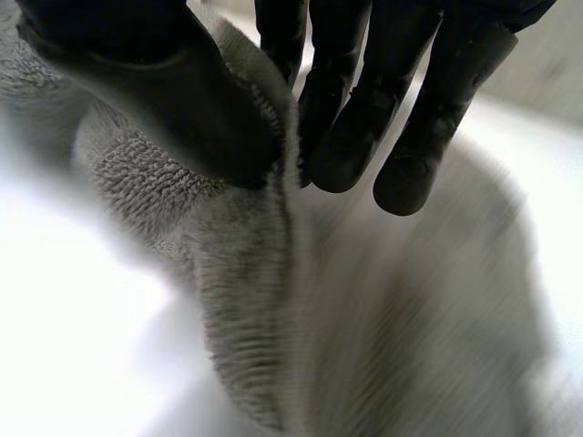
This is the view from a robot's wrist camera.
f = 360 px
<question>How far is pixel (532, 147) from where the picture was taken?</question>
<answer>407 mm.</answer>
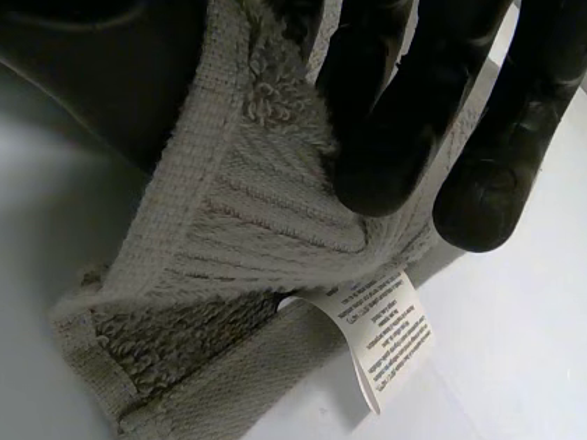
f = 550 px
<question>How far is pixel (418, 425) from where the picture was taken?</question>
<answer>165 mm.</answer>
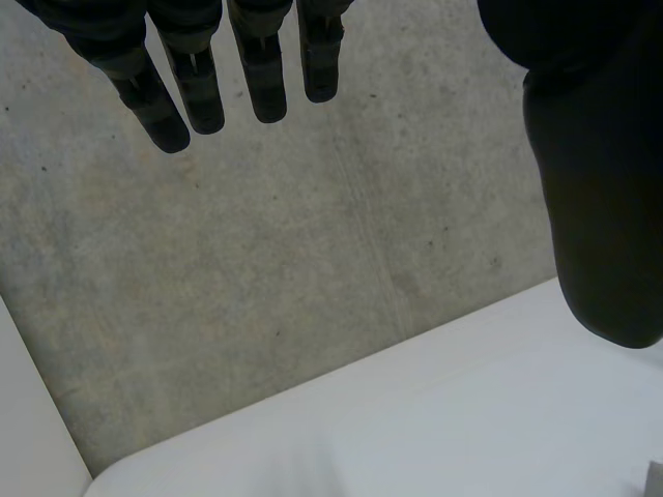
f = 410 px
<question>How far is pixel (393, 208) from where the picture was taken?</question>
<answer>708 mm.</answer>
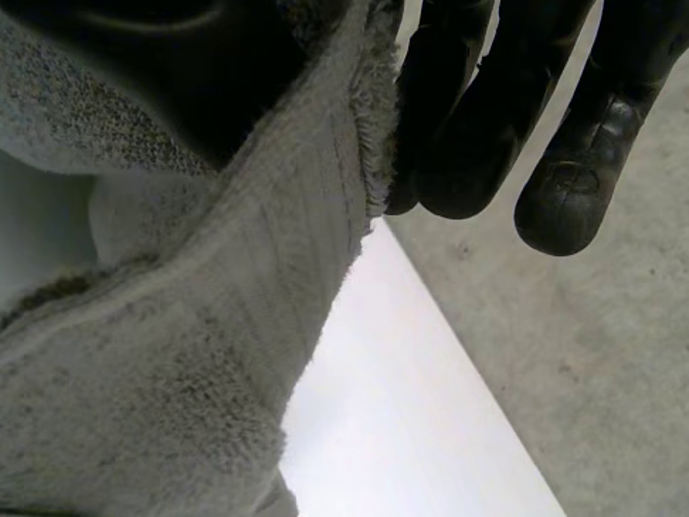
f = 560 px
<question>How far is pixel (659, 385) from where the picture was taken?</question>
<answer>650 mm.</answer>
